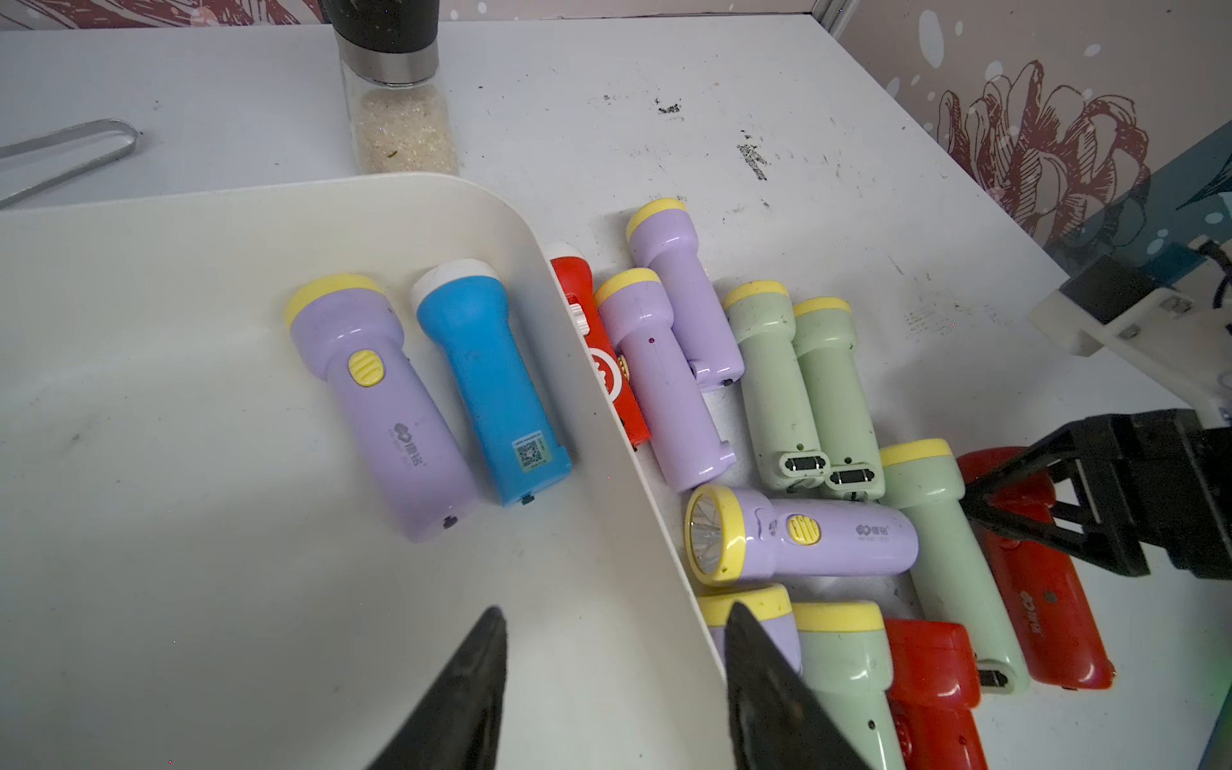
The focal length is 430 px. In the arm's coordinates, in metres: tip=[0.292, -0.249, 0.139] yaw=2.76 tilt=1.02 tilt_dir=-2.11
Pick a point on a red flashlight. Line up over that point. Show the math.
Red flashlight: at (1033, 570)
Where the gripper would land: (548, 634)
Offset right in the image ≈ 0.272 m
Offset up in the image ≈ 0.029 m
Image right, in the arm's axes = (cos(yaw), sin(yaw)) = (cos(2.76), sin(2.76)) = (-0.928, 0.372)
Image up, in the arm's axes = (-sin(yaw), cos(yaw)) = (-0.372, -0.928)
Move = offset right * image right + offset up * image up = 0.272 * (-0.928, 0.372) + 0.029 * (-0.372, -0.928) = (-0.263, 0.074) m
Goal = tip + move = (0.292, -0.249) + (-0.263, 0.074) = (0.029, -0.175) m
Length of the move = sqrt((-0.263)^2 + 0.074^2) = 0.273 m
Lined up to begin with (within 0.02 m)? 0.273 >= 0.02, so no
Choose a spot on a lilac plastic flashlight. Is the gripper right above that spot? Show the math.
Lilac plastic flashlight: at (344, 325)
Where the gripper would land: (548, 634)
Offset right in the image ≈ -0.106 m
Offset up in the image ≈ 0.114 m
Image right, in the arm's axes = (cos(yaw), sin(yaw)) = (cos(2.76), sin(2.76)) = (-0.928, 0.372)
Image up, in the arm's axes = (-sin(yaw), cos(yaw)) = (-0.372, -0.928)
Move = offset right * image right + offset up * image up = -0.106 * (-0.928, 0.372) + 0.114 * (-0.372, -0.928) = (0.056, -0.145) m
Goal = tip + move = (0.292, -0.249) + (0.056, -0.145) = (0.348, -0.394) m
Length of the move = sqrt(0.056^2 + (-0.145)^2) = 0.155 m
Lined up (within 0.02 m)? 0.155 >= 0.02, so no
